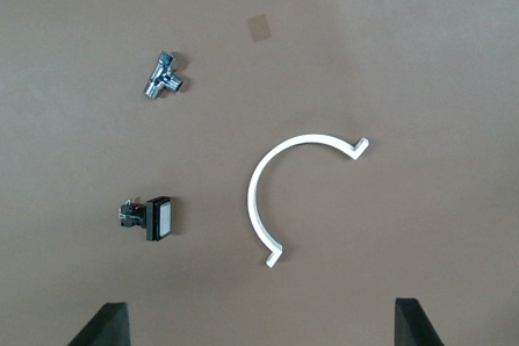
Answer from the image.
Query: How big a vertical shift, in the gripper frame, aims the gripper at the white curved strip at x=305, y=139 in meters? Count up as positive.
Result: +0.027
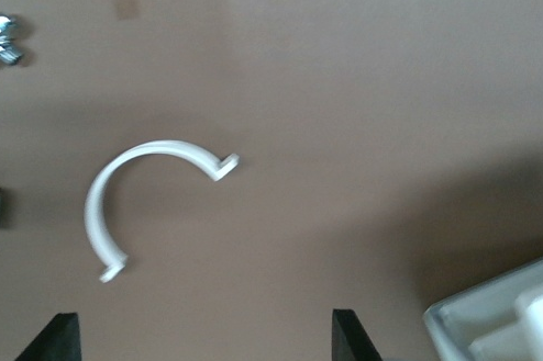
Query: How big a vertical shift, in the gripper frame, aims the gripper at the white curved strip in meters? Use signs: + is up.
Result: +0.041
